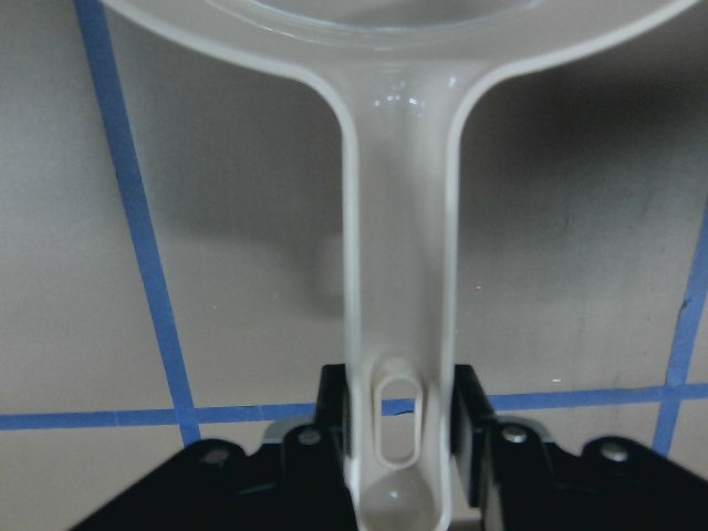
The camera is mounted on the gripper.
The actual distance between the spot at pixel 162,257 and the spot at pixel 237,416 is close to 8.7 centimeters.
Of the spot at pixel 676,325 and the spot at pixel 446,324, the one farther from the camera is the spot at pixel 676,325.
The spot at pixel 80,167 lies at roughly 20.0 centimeters from the camera.
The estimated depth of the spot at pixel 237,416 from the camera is 25.0 centimeters.
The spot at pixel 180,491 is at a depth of 9.1 centimeters.
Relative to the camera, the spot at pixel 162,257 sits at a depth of 21.6 centimeters.
